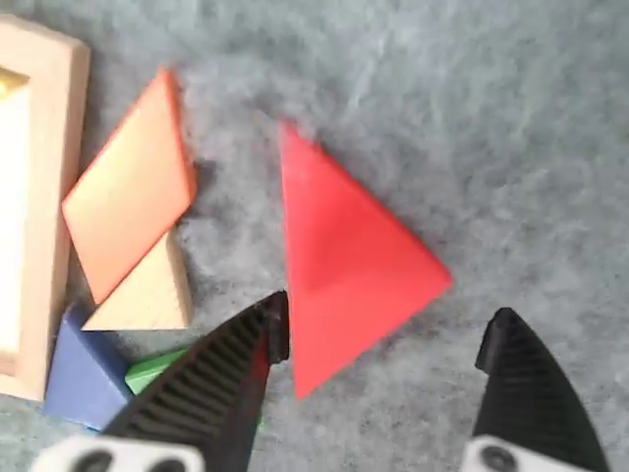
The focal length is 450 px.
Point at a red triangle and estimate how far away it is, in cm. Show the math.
Position in the image: (361, 274)
Edge pixels: (286, 261), (430, 254)
Size in the image = sqrt((430 - 286)^2 + (261 - 254)^2) = 144 px
Real size: about 4.1 cm
Depth = focal length * real size / size in the image = 450 * 4.1 / 144 = 12.8 cm
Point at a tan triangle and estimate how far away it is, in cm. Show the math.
Position in the image: (151, 299)
Edge pixels: (126, 278), (181, 328)
Size in the image = sqrt((181 - 126)^2 + (328 - 278)^2) = 74 px
Real size: about 2.3 cm
Depth = focal length * real size / size in the image = 450 * 2.3 / 74 = 14.0 cm
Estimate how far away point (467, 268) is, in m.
0.135
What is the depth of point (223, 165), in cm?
12.4
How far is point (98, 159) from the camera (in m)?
0.117
